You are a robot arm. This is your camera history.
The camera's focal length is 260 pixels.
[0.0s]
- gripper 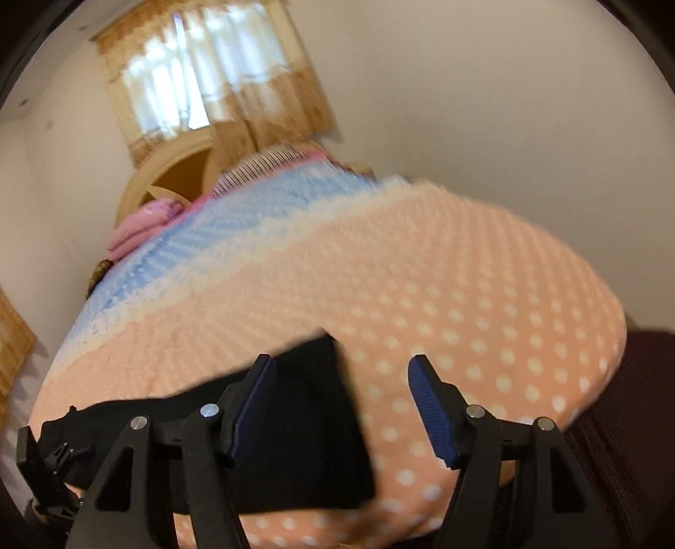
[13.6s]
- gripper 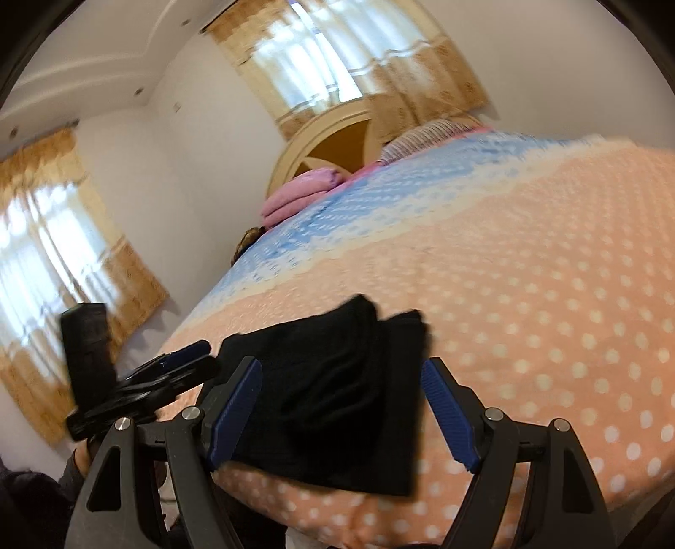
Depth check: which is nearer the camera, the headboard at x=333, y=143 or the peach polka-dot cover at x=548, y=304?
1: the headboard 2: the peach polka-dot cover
2
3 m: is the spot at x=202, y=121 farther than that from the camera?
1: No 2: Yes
1
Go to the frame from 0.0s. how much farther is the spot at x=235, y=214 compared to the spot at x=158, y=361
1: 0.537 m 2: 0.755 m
1
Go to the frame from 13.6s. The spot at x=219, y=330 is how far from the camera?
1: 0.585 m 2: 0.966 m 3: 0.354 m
1
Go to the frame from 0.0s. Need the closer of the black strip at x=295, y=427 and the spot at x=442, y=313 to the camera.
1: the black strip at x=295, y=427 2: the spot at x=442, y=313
1
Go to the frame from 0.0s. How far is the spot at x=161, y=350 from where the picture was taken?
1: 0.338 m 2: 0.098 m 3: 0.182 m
1
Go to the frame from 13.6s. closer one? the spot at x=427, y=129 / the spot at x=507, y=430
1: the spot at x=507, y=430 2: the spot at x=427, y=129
1
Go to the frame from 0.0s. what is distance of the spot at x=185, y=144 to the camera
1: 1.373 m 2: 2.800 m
1
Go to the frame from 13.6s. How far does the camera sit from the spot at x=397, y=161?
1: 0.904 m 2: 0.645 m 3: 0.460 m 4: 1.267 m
4
